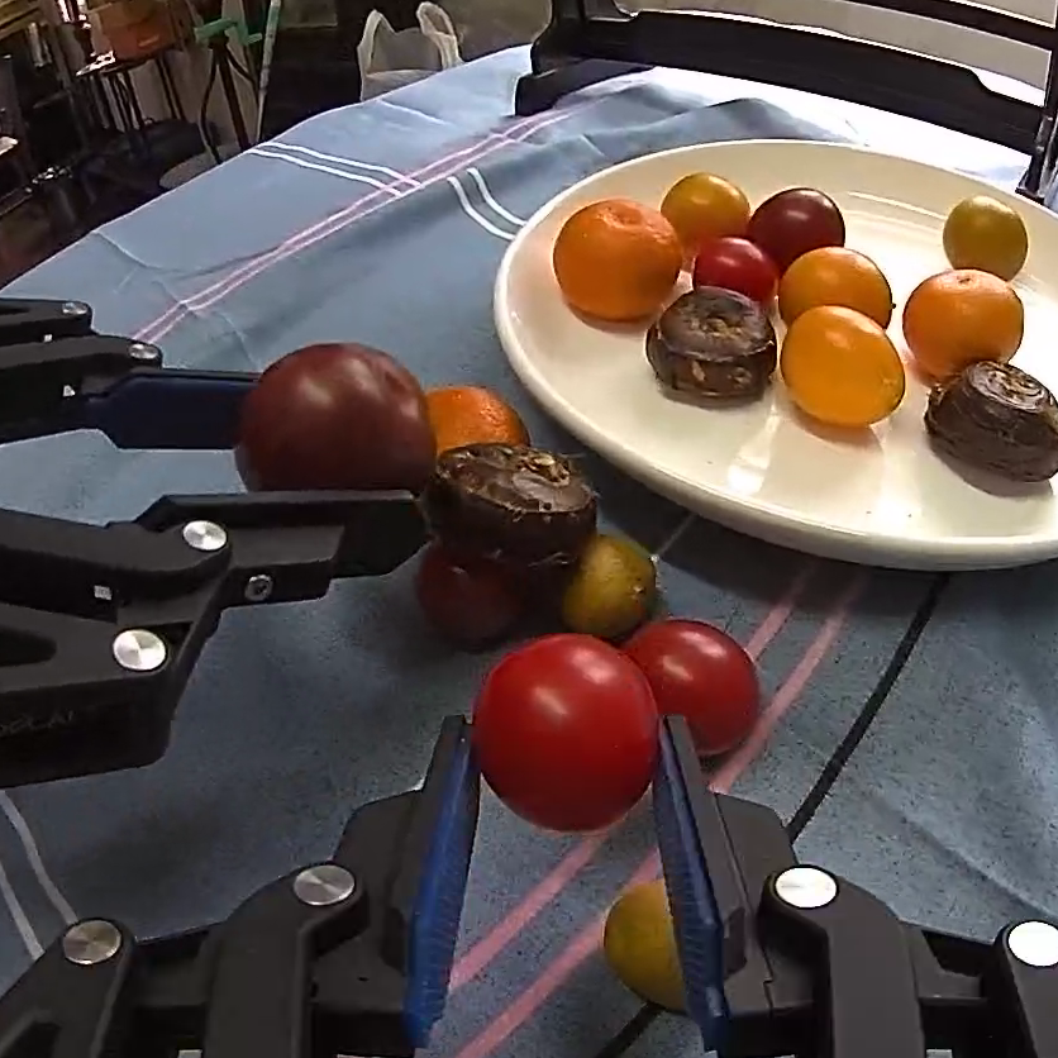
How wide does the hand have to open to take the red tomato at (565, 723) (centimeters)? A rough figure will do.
3
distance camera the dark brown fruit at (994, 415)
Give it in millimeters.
196
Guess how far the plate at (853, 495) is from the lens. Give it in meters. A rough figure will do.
0.21
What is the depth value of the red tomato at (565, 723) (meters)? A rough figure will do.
0.11
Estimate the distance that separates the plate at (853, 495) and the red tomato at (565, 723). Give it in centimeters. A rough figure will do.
14
